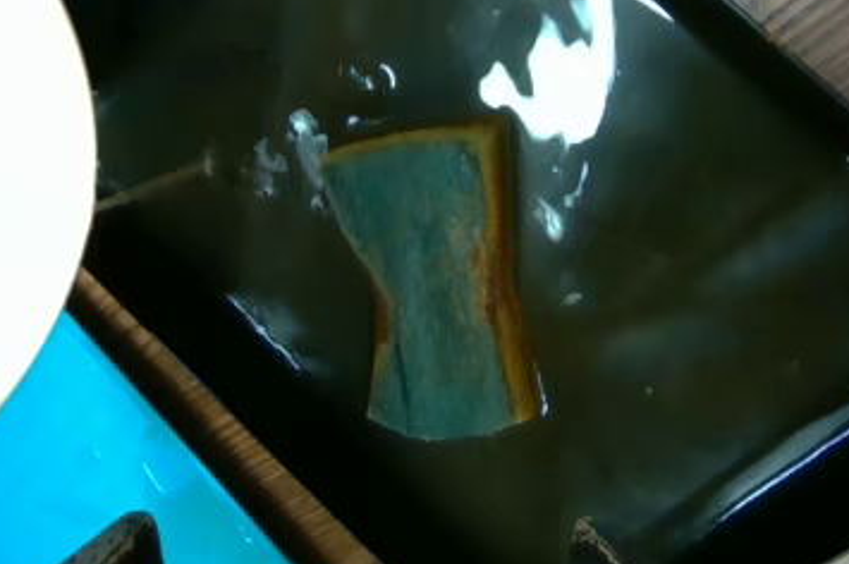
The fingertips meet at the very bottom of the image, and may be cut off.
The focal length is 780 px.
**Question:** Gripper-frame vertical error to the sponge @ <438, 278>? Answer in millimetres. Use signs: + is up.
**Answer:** -28

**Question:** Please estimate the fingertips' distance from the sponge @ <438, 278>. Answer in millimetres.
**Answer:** 146

